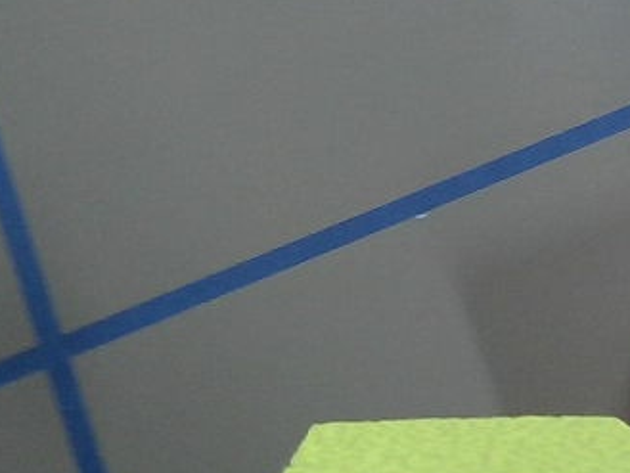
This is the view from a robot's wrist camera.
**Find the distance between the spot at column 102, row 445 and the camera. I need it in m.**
0.377 m

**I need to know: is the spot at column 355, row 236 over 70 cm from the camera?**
no

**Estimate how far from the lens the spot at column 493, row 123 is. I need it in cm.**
39.6 cm

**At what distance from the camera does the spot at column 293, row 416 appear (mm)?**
379 mm

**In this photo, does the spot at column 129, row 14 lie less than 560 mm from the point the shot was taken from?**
yes

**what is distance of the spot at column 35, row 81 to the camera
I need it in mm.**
397 mm

